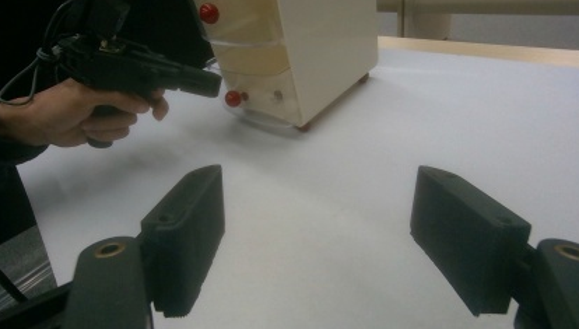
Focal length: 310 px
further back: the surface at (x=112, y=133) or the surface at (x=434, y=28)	The surface at (x=434, y=28).
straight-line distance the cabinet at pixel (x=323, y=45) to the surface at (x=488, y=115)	17.6 centimetres.
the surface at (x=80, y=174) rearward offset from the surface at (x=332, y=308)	18.2 centimetres.
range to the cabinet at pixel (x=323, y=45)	30.2 centimetres.
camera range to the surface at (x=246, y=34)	27.0 centimetres.
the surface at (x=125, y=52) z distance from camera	28.6 centimetres.
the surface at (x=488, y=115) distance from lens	29.6 centimetres.
